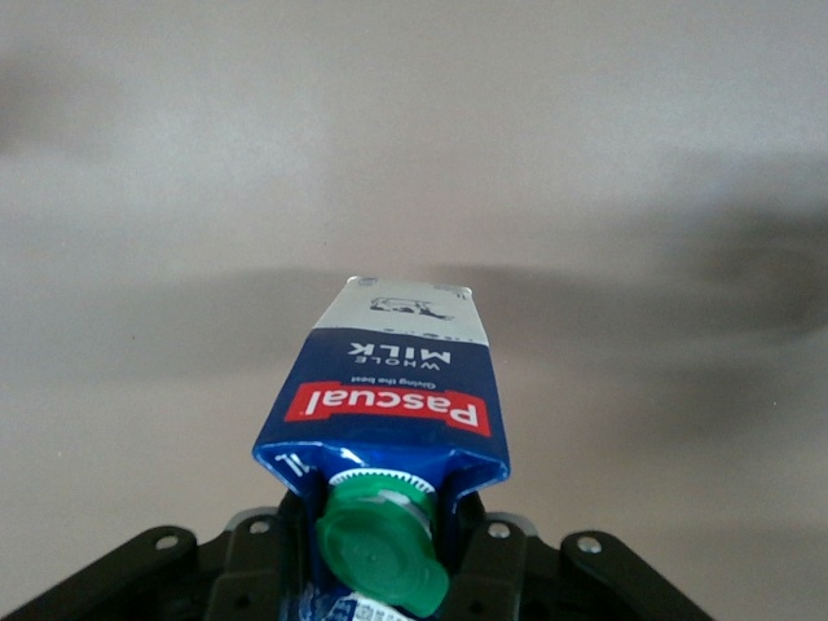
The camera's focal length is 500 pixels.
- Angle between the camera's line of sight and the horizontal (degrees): 76
